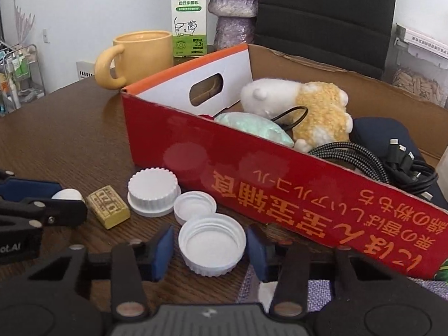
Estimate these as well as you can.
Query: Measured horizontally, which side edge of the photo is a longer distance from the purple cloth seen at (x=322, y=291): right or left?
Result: left
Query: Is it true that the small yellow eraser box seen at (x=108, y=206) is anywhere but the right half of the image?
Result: yes
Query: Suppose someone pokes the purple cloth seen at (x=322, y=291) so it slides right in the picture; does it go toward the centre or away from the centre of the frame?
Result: away from the centre
